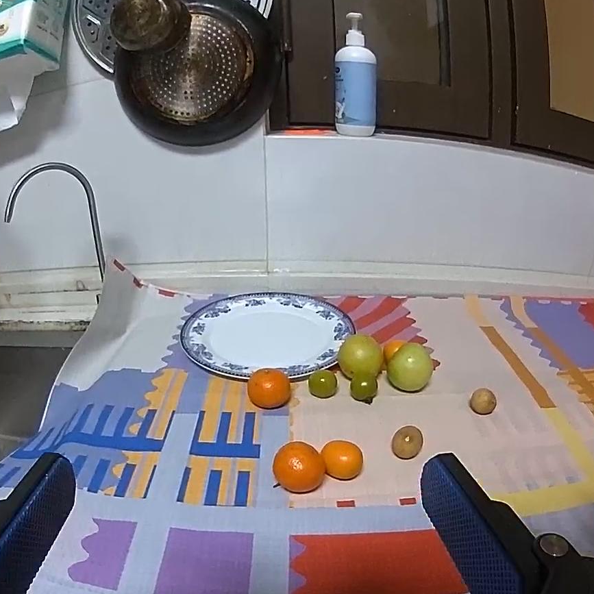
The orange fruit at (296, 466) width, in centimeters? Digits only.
4.0
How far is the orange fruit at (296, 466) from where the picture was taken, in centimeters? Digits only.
30.3
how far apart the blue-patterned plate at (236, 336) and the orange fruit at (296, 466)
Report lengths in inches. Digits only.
10.1
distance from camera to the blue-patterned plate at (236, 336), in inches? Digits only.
21.1
